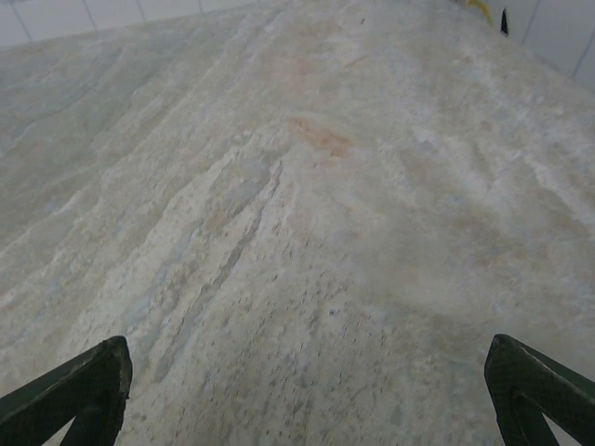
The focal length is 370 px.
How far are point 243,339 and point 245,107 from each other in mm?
179

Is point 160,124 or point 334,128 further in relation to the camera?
point 160,124

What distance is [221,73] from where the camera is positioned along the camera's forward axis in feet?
1.005

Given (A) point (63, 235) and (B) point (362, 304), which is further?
(A) point (63, 235)

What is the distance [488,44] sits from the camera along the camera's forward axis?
29.6 cm

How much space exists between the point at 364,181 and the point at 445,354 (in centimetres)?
9.8

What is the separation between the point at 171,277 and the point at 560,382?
14.6 centimetres

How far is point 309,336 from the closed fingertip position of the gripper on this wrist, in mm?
45

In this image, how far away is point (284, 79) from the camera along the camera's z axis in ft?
0.944

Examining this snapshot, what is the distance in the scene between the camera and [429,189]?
0.615 ft

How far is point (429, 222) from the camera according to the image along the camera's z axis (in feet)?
0.565

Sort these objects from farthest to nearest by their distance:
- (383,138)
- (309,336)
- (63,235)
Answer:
(383,138) > (63,235) > (309,336)

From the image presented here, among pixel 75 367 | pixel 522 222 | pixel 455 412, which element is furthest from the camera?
pixel 522 222

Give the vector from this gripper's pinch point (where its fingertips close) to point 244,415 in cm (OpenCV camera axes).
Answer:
(-2.1, 3.0, 2.7)

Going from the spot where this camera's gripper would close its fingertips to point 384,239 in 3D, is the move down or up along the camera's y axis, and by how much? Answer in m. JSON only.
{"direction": "up", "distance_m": 0.027}

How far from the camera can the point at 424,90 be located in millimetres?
255

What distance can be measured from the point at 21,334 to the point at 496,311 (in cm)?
19.4

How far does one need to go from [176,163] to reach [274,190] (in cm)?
7.1

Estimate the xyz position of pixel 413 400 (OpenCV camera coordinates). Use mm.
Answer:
(37, 59, 121)

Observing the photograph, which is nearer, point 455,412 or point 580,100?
point 455,412

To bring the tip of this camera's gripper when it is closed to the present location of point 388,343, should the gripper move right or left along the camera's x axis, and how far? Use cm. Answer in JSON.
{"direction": "right", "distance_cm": 3.0}

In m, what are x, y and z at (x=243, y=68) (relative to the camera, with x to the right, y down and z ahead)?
(-0.049, -0.133, 0.309)

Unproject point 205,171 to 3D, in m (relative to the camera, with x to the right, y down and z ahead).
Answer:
(-0.057, -0.031, 0.217)

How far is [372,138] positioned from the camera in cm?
22.2

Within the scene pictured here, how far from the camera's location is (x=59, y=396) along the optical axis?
0.226ft

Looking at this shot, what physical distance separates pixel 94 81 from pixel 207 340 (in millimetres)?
292

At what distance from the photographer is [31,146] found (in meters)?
0.257
